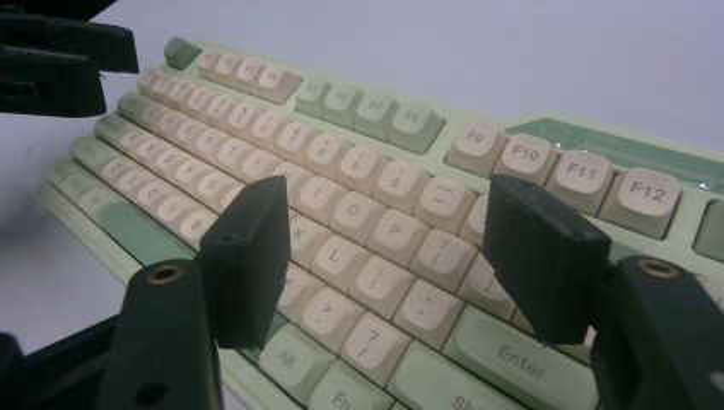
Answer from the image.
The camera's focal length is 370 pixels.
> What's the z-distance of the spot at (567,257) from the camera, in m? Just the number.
0.072
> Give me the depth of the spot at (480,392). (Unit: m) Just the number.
0.103
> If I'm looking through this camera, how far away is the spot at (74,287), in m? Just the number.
0.199
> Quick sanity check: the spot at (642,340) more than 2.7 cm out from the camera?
Yes.
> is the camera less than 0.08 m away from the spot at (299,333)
No.
